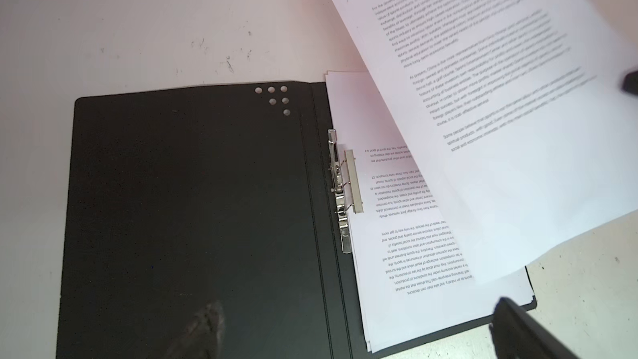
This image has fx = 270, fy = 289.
end effector approach distance the files near [409, 294]:
15 cm.
L/R of the files near [409, 294] w.r.t. gripper:
Right.
